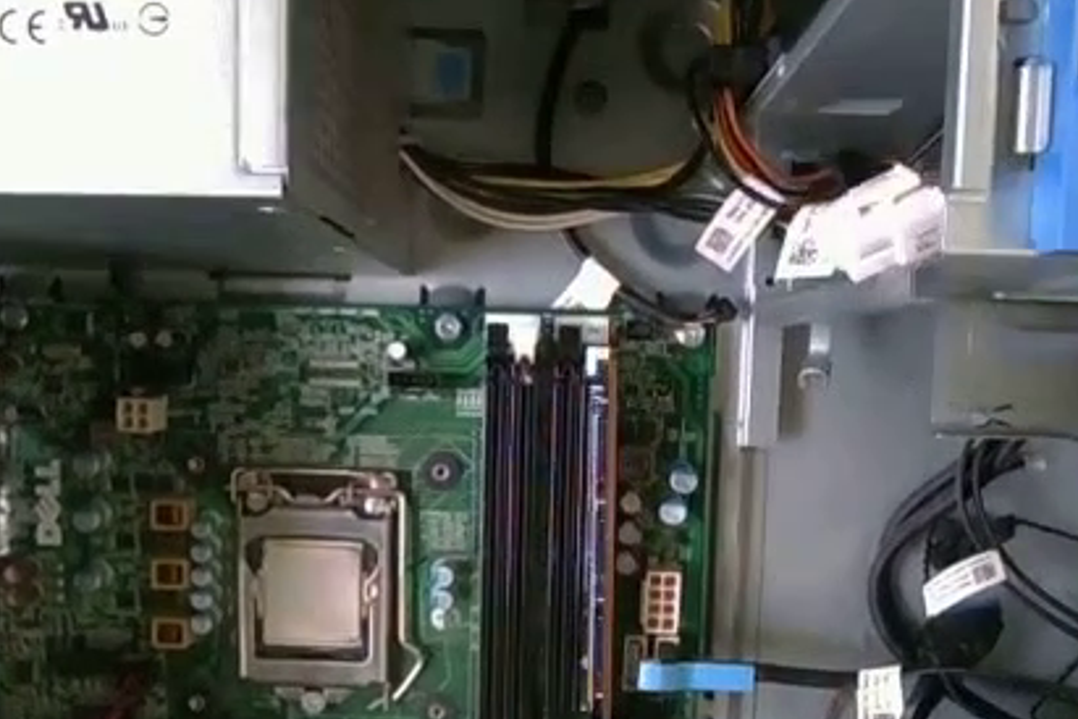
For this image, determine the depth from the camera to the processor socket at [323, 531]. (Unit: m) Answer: 0.313 m from the camera.
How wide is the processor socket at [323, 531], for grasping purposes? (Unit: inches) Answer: About 2.0 in across.
